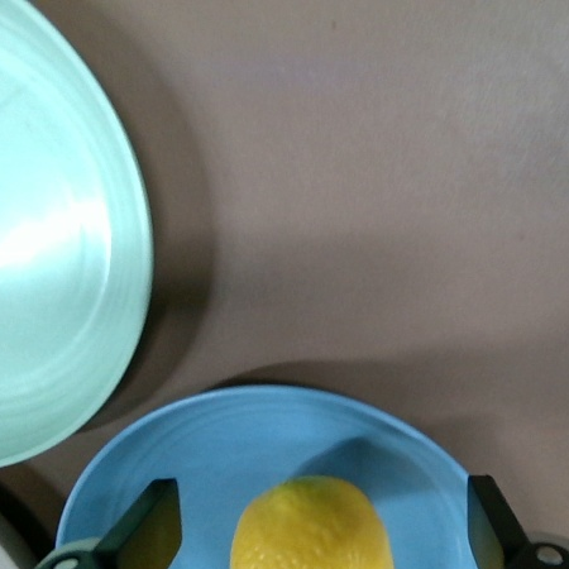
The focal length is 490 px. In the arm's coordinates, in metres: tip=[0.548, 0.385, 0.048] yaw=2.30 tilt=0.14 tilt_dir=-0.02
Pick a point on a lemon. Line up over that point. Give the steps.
Lemon: at (314, 548)
Spot straight below the gripper: (337, 434)
Offset right in the picture ≈ -0.004 m
Offset up in the picture ≈ -0.022 m
Picture right, in the arm's axes = (cos(yaw), sin(yaw)) = (cos(2.30), sin(2.30)) = (-0.666, 0.746)
Picture up, in the arm's axes = (-sin(yaw), cos(yaw)) = (-0.746, -0.666)
Move = offset right * picture right + offset up * picture up = -0.004 * (-0.666, 0.746) + (-0.022) * (-0.746, -0.666) = (0.019, 0.012) m
New position = tip + move = (0.548, 0.385) + (0.019, 0.012) = (0.567, 0.397) m
Length of the move = sqrt(0.019^2 + 0.012^2) = 0.022 m
Already lined up (within 0.02 m)? 0.022 >= 0.02, so no
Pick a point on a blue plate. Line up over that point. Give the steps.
Blue plate: at (204, 443)
Spot straight below the gripper: (337, 434)
Offset right in the picture ≈ -0.058 m
Offset up in the picture ≈ -0.007 m
Picture right, in the arm's axes = (cos(yaw), sin(yaw)) = (cos(2.30), sin(2.30)) = (-0.666, 0.746)
Picture up, in the arm's axes = (-sin(yaw), cos(yaw)) = (-0.746, -0.666)
Move = offset right * picture right + offset up * picture up = -0.058 * (-0.666, 0.746) + (-0.007) * (-0.746, -0.666) = (0.044, -0.039) m
New position = tip + move = (0.548, 0.385) + (0.044, -0.039) = (0.592, 0.346) m
Length of the move = sqrt(0.044^2 + (-0.039)^2) = 0.059 m
Already lined up (within 0.02 m)? 0.059 >= 0.02, so no
